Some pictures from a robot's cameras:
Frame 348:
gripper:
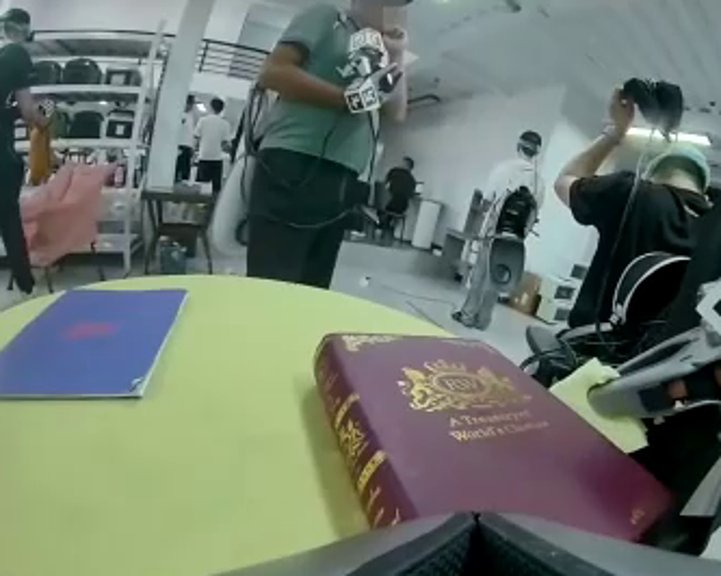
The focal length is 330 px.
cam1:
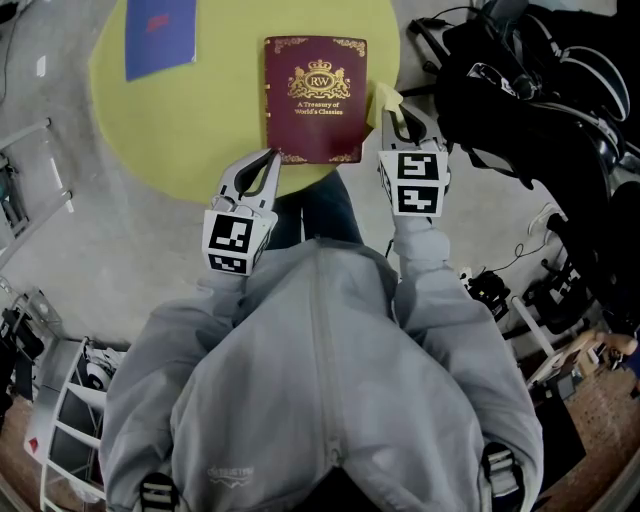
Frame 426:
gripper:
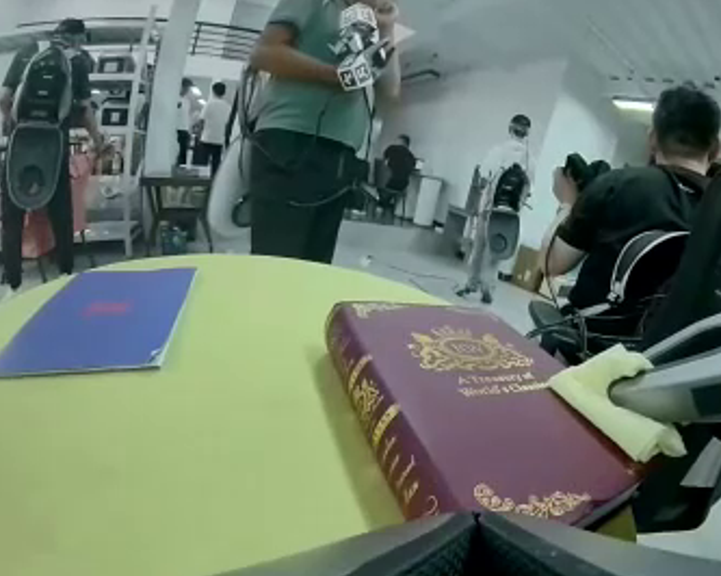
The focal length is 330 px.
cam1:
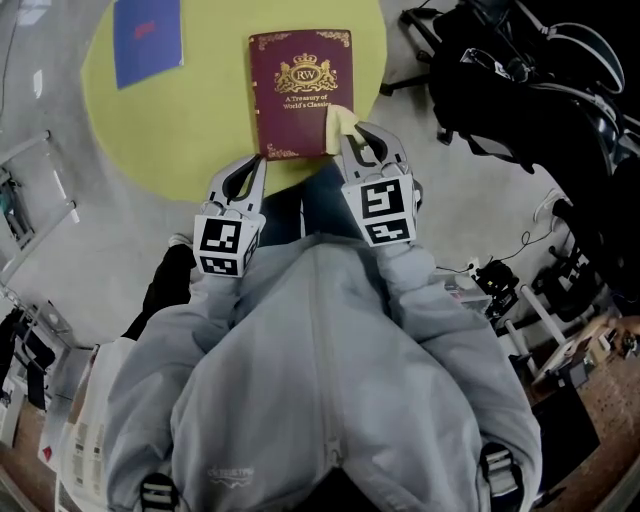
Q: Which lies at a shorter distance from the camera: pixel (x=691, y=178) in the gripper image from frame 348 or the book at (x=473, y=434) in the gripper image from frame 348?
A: the book at (x=473, y=434) in the gripper image from frame 348
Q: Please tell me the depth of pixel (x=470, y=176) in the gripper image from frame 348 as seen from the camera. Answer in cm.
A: 457 cm
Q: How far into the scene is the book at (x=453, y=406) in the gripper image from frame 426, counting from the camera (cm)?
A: 16 cm
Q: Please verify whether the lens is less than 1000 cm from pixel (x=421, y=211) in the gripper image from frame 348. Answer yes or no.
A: yes
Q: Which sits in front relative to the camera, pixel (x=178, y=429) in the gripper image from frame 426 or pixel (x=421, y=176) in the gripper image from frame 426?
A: pixel (x=178, y=429) in the gripper image from frame 426
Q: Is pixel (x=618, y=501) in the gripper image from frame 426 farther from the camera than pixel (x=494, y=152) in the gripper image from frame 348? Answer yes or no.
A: no
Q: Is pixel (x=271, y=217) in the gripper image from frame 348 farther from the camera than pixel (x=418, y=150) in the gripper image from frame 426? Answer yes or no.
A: no
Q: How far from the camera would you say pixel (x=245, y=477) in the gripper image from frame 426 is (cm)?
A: 16 cm
